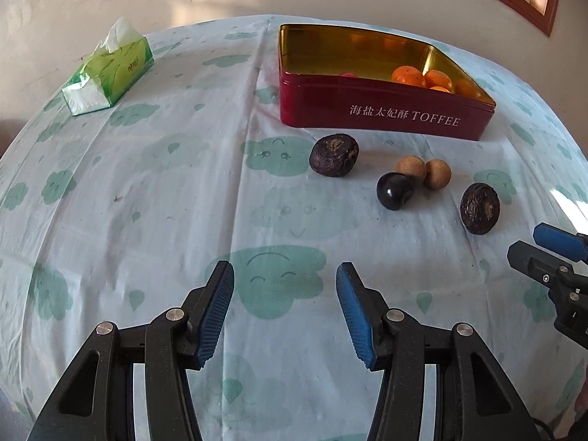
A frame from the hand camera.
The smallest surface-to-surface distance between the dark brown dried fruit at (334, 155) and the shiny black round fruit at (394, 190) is 20 millimetres.
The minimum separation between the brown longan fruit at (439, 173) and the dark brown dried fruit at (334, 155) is 55 millimetres.
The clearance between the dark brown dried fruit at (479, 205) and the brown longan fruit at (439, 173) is 17 millimetres.
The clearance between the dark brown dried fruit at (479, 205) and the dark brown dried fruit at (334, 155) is 84 millimetres.
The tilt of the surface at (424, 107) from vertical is 1 deg.
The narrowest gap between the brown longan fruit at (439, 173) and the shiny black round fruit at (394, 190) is 21 millimetres.
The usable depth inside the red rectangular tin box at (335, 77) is 48 millimetres.
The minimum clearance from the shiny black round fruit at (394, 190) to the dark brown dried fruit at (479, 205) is 39 millimetres.
